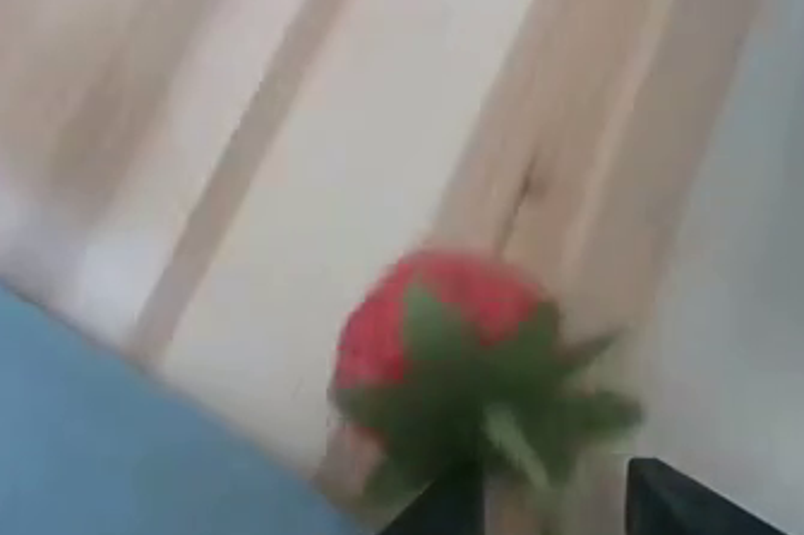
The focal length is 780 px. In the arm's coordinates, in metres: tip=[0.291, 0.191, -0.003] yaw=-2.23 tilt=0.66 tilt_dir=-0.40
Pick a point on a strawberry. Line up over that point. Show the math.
Strawberry: at (442, 363)
Going straight down, the gripper lands at: (563, 491)
Error right in the picture ≈ -0.018 m
Error up in the picture ≈ 0.019 m
Picture right, in the arm's axes = (cos(yaw), sin(yaw)) = (cos(-2.23), sin(-2.23)) = (-0.612, -0.790)
Picture up, in the arm's axes = (-sin(yaw), cos(yaw)) = (0.790, -0.612)
Move = error right * picture right + error up * picture up = -0.018 * (-0.612, -0.790) + 0.019 * (0.790, -0.612) = (0.026, 0.003) m
Target = tip + move = (0.291, 0.191) + (0.026, 0.003) = (0.317, 0.194) m
Length of the move = sqrt(0.026^2 + 0.003^2) = 0.026 m
Lined up already (within 0.02 m)? 0.026 >= 0.02, so no
